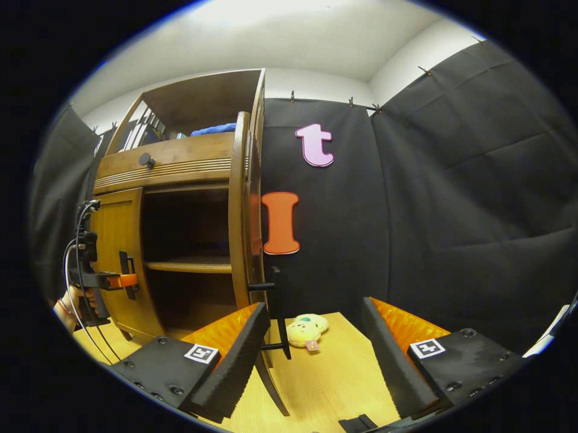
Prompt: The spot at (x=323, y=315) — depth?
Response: approximately 83.9cm

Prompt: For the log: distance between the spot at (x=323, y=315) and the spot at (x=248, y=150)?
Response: approximately 88.4cm

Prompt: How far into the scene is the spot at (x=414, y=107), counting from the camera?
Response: approximately 74.1cm

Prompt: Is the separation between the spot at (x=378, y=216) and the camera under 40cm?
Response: no

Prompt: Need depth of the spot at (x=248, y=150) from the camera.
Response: approximately 45.5cm

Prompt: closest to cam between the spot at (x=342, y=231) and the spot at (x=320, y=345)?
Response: the spot at (x=320, y=345)

